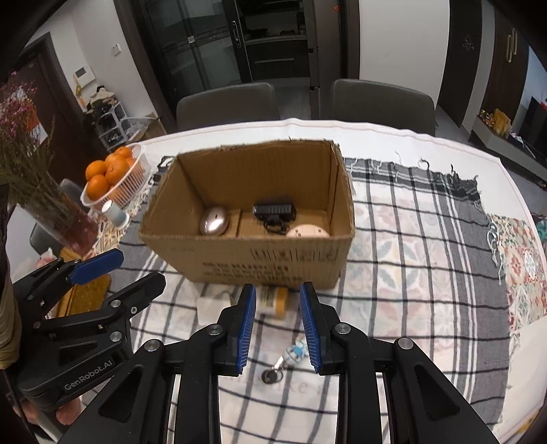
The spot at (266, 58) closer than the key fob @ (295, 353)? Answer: No.
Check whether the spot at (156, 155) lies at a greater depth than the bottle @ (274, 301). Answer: Yes.
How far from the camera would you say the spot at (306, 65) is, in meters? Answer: 2.311
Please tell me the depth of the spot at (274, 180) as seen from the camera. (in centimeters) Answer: 31.2
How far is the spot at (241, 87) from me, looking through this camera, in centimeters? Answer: 53.2
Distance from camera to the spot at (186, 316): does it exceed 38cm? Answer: No.
